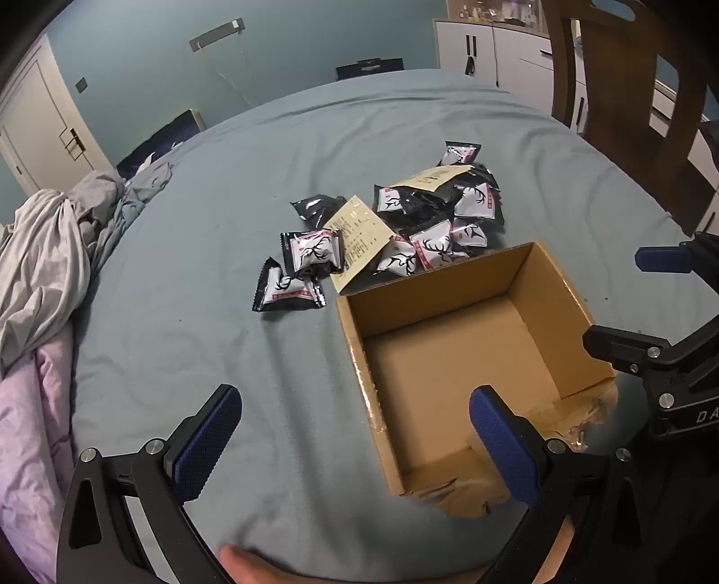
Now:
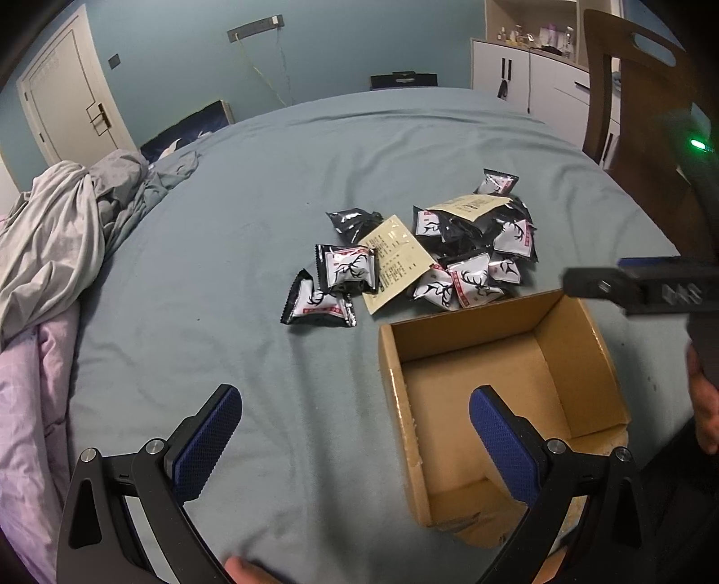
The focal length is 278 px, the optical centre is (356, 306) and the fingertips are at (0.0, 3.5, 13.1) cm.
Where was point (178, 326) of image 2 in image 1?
[162, 330]
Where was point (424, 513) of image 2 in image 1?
[392, 484]
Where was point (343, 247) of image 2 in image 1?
[307, 232]
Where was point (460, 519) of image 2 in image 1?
[435, 487]
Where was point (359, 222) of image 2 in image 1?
[322, 207]
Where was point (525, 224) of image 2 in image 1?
[486, 187]
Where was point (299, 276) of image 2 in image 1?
[266, 264]
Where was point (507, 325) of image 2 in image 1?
[475, 288]
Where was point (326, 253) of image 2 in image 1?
[291, 240]
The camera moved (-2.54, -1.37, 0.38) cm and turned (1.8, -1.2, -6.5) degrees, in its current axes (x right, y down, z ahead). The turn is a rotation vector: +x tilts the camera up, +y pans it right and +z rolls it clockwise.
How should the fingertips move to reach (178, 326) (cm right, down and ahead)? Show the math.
Same point in image 1: (162, 330)
Lens distortion: too large to triangulate
Estimated depth ≈ 28.9 cm
Right of the camera ≈ -21.7 cm
Down from the camera ≈ 2.5 cm
From the fingertips = (right, down, depth) − fingertips = (-21.7, 2.5, 28.9) − (0.0, 3.5, 13.1) = (-21.7, -1.0, 15.8) cm
Would closing now pinch that exact spot? no
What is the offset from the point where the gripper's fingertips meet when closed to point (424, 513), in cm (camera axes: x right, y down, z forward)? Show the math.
Same point in image 1: (392, 484)
Lens distortion: too large to triangulate
Estimated depth ≈ 11.6 cm
Right of the camera ≈ 3.7 cm
Down from the camera ≈ 11.2 cm
From the fingertips = (right, down, depth) − fingertips = (3.7, 11.2, 11.6) − (0.0, 3.5, 13.1) = (3.7, 7.7, -1.5) cm
Would closing now pinch that exact spot? no
